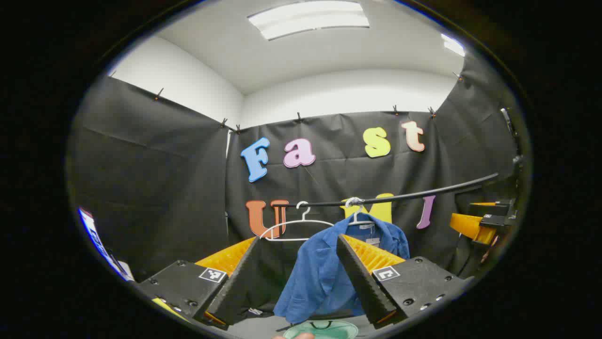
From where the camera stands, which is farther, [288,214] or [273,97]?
[273,97]

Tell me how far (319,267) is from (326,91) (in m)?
2.095

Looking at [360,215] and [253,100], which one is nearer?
[360,215]

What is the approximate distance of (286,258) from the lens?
0.813 m

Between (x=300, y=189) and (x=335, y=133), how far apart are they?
0.491 meters

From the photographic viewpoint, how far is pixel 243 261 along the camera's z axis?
9.1cm

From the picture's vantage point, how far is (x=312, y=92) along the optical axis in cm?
179.0

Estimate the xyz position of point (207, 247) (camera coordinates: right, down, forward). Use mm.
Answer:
(-575, 525, 692)

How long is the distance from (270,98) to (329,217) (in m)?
2.123

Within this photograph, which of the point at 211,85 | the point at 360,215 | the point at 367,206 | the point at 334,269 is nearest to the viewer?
the point at 334,269

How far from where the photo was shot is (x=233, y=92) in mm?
2030

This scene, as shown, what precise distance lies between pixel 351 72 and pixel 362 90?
0.555 metres

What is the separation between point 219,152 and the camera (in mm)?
1023

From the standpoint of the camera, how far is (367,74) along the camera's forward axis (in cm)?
151.5

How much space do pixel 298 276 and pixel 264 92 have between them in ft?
8.825

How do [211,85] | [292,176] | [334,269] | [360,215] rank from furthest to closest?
[211,85] > [292,176] > [360,215] > [334,269]

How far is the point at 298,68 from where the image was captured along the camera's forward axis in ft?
5.722

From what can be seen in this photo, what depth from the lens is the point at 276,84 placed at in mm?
2132

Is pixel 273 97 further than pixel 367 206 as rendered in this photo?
Yes

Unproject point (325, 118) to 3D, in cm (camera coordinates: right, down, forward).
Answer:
(18.8, -45.7, 103.9)

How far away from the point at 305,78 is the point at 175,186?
2349 mm

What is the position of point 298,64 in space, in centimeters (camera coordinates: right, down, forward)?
(-2.1, -178.3, 164.1)

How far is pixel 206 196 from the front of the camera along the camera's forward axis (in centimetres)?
82.8
